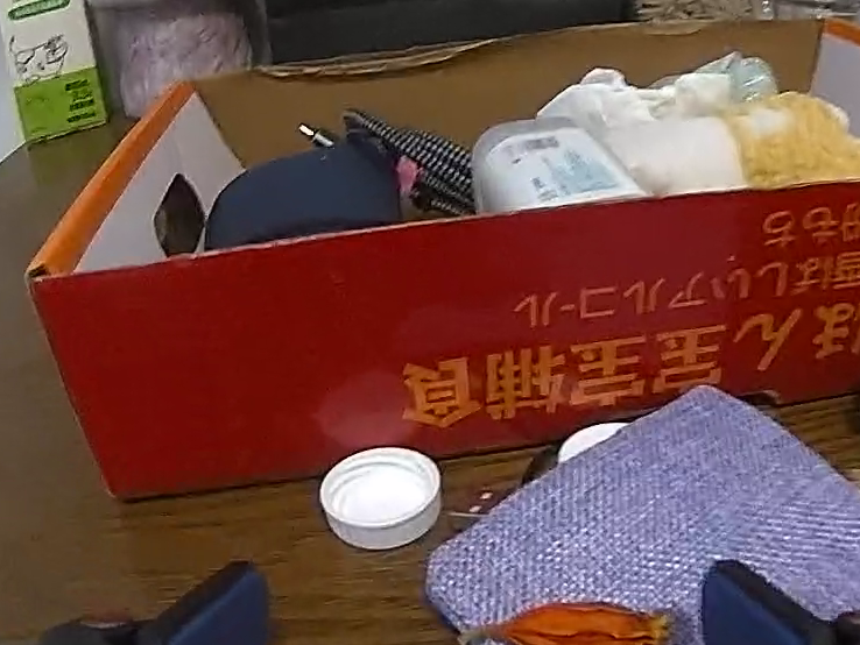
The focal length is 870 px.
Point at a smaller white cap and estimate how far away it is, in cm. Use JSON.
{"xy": [379, 497], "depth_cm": 21.5}
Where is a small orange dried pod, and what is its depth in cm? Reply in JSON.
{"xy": [573, 635], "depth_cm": 16.7}
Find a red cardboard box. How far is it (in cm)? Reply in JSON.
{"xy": [470, 334], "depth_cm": 21.4}
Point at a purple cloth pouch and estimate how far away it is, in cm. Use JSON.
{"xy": [703, 482], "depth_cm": 20.4}
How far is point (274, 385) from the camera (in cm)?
21.4
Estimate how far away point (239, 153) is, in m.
0.407
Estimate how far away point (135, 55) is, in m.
0.601
